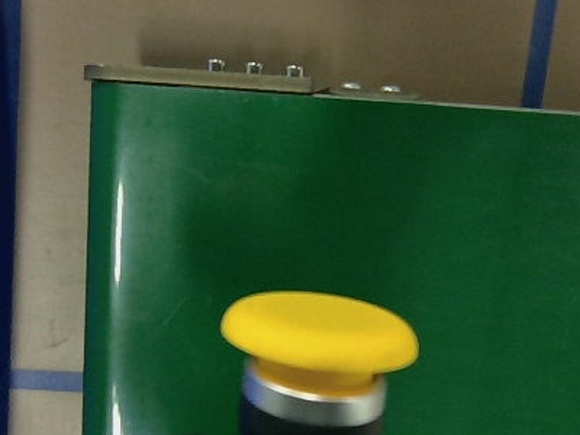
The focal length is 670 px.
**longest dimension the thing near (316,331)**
Approx. 4.2 centimetres.

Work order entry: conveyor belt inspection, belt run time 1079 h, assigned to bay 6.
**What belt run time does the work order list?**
The work order lists a belt run time of 1079 h.

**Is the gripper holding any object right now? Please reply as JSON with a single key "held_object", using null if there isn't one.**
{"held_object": null}

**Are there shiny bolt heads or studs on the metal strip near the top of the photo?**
Yes, several shiny studs stick up from the metal strip near the top.

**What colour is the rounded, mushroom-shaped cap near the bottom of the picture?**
The rounded cap is yellow.

